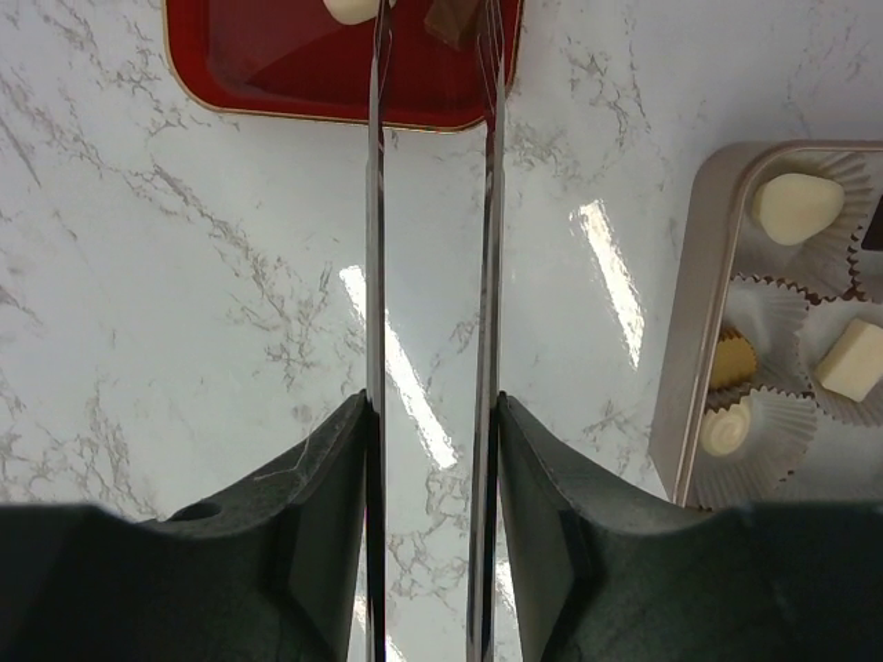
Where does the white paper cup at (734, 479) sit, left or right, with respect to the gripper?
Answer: right
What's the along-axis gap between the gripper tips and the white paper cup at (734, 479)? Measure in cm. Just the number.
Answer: 4.7
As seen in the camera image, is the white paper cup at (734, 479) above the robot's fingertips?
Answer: no
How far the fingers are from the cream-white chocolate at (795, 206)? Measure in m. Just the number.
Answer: 0.198
